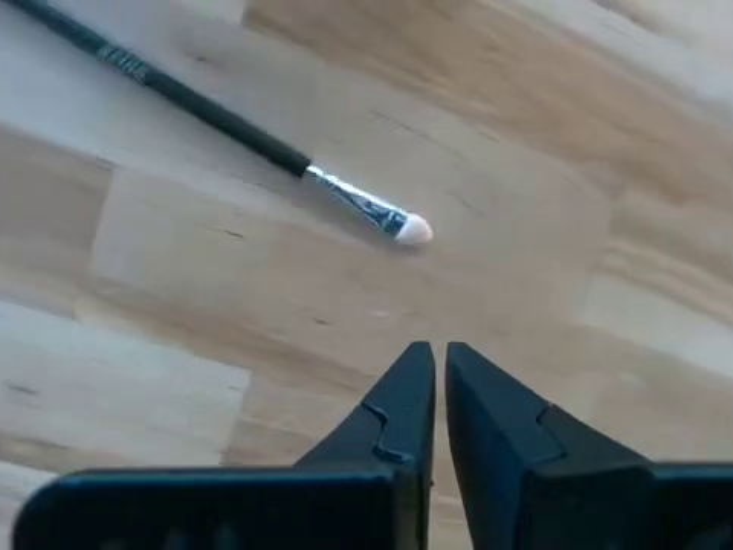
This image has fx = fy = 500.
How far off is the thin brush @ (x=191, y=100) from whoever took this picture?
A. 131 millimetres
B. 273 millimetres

A

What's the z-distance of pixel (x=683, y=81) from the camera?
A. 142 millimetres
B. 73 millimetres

A

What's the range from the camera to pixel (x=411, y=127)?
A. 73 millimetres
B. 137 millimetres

B

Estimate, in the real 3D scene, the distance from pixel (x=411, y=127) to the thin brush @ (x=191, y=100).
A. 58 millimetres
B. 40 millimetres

A

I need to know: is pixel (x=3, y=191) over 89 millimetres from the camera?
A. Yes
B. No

A

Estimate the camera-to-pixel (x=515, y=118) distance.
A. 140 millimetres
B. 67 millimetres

A

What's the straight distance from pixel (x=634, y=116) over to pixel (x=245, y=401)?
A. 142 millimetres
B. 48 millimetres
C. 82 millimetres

A

